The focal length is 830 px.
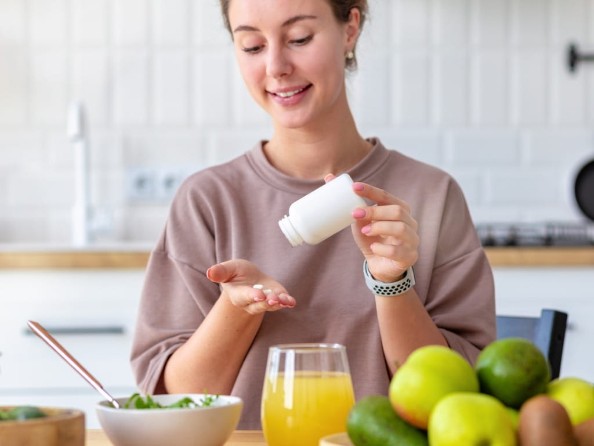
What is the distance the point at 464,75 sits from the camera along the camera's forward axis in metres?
2.97

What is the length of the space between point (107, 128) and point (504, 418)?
255 centimetres

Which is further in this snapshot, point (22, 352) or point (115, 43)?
point (115, 43)

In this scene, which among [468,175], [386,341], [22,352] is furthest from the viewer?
[468,175]

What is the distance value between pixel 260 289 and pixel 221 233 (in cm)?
43

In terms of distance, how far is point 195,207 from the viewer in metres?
1.47

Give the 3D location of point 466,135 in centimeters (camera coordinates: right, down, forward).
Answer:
(61, -31, 296)

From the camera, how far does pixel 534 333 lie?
129 centimetres

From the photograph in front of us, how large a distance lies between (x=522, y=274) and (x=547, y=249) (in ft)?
0.32

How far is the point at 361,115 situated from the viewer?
2.97 m

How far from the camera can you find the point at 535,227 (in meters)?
2.45

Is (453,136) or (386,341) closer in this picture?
(386,341)

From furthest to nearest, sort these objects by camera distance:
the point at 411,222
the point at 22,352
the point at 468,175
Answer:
the point at 468,175 > the point at 22,352 > the point at 411,222

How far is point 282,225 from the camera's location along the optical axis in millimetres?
1097

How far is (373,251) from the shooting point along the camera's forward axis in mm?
1069

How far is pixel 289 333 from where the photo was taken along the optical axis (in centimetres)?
138

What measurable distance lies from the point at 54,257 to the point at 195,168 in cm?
80

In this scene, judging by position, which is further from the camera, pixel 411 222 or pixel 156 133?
pixel 156 133

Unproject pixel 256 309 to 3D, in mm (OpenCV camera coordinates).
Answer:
(-52, 109, 1042)

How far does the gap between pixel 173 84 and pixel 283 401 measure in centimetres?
233

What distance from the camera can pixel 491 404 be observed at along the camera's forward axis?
2.00 ft

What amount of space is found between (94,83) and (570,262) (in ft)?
5.72

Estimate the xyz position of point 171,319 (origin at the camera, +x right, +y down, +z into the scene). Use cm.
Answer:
(-21, 17, 141)
